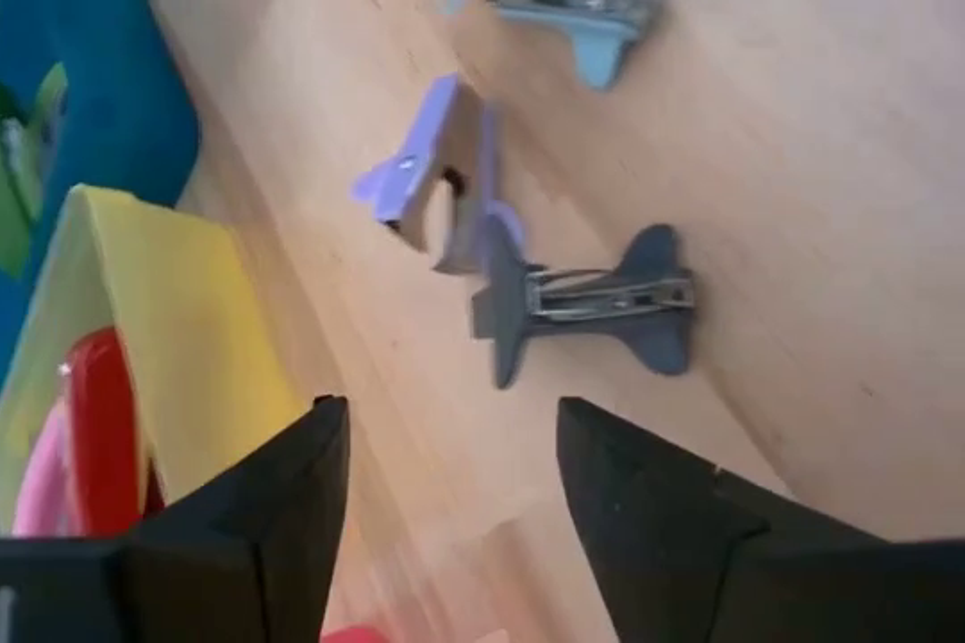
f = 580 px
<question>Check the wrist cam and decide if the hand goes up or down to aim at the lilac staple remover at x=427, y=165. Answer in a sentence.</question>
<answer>To face the lilac staple remover at x=427, y=165 head-on, the arm should shift in its camera frame up.</answer>
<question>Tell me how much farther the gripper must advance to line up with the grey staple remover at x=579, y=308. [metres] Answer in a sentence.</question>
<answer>Moving straight along its axis, the tool tip reaches the level of the grey staple remover at x=579, y=308 after 0.036 m.</answer>
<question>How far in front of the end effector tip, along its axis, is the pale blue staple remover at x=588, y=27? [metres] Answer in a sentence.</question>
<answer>Depth-wise, along the approach, the pale blue staple remover at x=588, y=27 lies in front of the fingers by 0.068 m.</answer>
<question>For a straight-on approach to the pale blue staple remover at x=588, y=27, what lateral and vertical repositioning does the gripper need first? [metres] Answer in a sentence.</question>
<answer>In the wrist camera view, aligning the jaws with the pale blue staple remover at x=588, y=27 takes a move of 0.037 m to the right and 0.077 m up.</answer>
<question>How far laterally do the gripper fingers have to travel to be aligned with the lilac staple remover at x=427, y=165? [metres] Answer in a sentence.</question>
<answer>In the left-right direction, the lilac staple remover at x=427, y=165 is displaced from the claw by 0.004 m to the left.</answer>
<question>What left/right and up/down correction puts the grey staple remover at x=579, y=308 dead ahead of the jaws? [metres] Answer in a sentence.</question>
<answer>To line the gripper up with the grey staple remover at x=579, y=308, it should move 0.032 m to the right and 0.012 m up.</answer>
